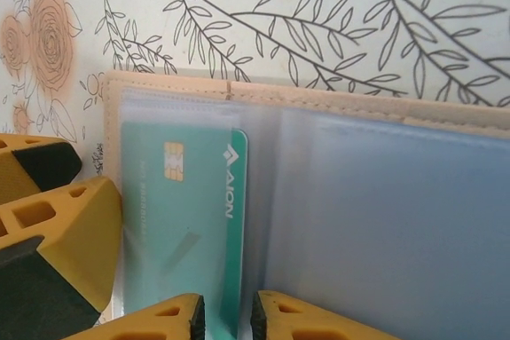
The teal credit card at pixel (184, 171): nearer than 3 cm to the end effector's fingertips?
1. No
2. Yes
1
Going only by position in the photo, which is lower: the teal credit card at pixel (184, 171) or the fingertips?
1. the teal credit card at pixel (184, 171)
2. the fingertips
2
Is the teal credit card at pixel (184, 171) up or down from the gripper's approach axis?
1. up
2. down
1
